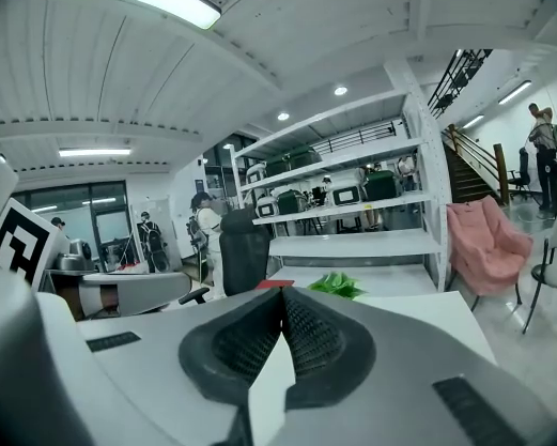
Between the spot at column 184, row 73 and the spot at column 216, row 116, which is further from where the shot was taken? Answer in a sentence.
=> The spot at column 216, row 116 is farther.
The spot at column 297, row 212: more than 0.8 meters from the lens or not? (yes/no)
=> Yes
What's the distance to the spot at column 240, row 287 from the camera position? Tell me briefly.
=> 1.12 meters from the camera.
